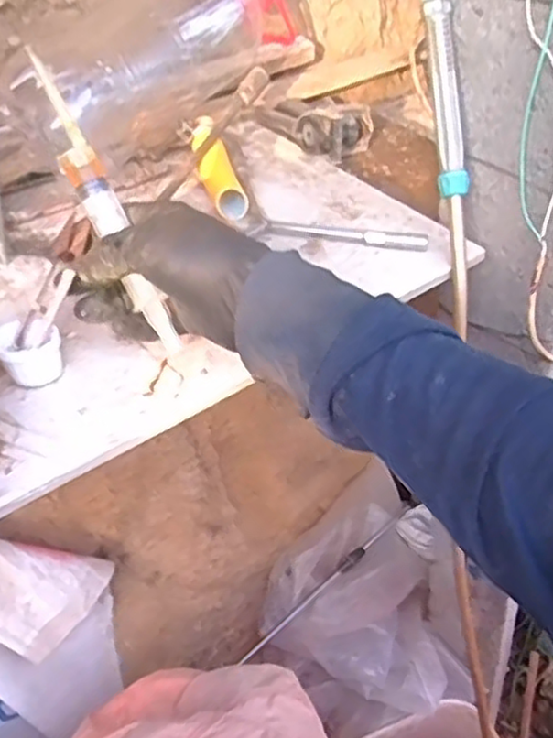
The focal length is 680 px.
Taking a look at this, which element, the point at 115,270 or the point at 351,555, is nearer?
the point at 115,270

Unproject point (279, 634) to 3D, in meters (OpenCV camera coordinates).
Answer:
(0.002, 0.383, 0.946)

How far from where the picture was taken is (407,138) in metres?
0.764

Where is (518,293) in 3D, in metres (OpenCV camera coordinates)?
(0.211, -0.065, 0.591)

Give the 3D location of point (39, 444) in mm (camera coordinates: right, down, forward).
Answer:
(-140, 49, 437)

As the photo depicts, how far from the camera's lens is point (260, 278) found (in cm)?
39.1

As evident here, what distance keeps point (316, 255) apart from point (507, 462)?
0.304 m

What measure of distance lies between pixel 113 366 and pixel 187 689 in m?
0.399

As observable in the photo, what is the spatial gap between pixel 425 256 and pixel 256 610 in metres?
0.632

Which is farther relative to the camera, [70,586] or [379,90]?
[379,90]

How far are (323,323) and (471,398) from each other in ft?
0.305

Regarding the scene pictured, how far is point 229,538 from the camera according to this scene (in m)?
0.932

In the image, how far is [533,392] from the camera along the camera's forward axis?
0.335 metres

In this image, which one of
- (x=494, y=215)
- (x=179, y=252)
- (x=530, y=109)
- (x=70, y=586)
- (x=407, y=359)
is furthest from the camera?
(x=70, y=586)

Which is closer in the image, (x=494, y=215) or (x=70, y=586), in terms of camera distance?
(x=494, y=215)

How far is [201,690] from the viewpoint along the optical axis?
68.9 centimetres

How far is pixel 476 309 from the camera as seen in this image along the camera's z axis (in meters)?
0.634

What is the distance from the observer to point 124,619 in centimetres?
88.0

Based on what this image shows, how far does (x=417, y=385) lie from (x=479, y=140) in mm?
297

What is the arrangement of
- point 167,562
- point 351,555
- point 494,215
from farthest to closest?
point 351,555 → point 167,562 → point 494,215

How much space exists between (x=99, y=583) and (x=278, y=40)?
24.61 inches

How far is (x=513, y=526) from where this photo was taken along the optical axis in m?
0.331

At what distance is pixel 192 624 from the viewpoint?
91.1 cm
